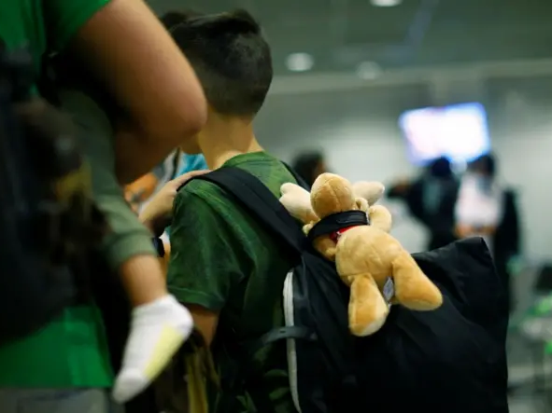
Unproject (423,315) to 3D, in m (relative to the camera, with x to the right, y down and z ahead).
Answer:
(0.23, 0.17, 1.21)

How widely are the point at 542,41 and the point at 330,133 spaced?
2542 mm

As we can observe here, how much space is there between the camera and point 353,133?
8890mm

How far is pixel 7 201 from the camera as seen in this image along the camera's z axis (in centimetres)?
61

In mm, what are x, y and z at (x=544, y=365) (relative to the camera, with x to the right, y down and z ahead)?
(1944, 1158, 5663)

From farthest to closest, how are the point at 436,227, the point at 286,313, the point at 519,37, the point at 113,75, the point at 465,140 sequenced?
the point at 465,140, the point at 519,37, the point at 436,227, the point at 286,313, the point at 113,75

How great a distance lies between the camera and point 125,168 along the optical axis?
934 mm

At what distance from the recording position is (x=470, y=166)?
18.8 feet

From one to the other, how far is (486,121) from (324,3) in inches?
139

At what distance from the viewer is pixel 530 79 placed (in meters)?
8.51

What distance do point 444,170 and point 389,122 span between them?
4.16 metres

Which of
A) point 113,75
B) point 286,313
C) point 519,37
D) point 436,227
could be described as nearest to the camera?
point 113,75

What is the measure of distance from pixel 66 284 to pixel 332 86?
828 cm

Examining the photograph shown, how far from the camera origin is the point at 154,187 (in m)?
1.93

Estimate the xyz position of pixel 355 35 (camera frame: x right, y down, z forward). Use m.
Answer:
(0.66, -1.43, 6.54)

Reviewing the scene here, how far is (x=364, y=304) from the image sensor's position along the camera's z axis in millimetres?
1111

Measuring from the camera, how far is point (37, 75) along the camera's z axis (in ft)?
2.61

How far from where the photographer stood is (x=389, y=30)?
6414 millimetres

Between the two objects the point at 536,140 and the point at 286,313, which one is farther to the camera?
the point at 536,140

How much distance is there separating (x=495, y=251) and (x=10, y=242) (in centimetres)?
485

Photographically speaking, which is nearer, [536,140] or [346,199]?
[346,199]

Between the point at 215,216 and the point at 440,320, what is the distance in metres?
0.39

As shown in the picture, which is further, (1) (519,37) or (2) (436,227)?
(1) (519,37)
